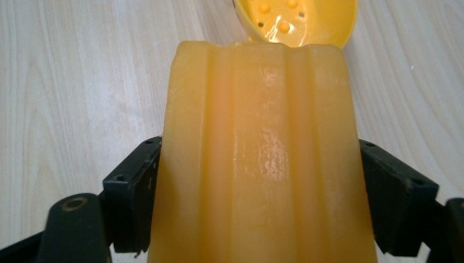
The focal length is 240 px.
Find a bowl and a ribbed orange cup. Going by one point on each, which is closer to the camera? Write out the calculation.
Bowl: at (298, 19), depth ≈ 19.1 cm
Ribbed orange cup: at (263, 159), depth ≈ 7.6 cm
Comparison: 7.6 < 19.1
Closer to the camera: ribbed orange cup
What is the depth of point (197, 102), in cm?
8.2
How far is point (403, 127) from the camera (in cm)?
18.7
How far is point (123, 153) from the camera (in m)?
0.179
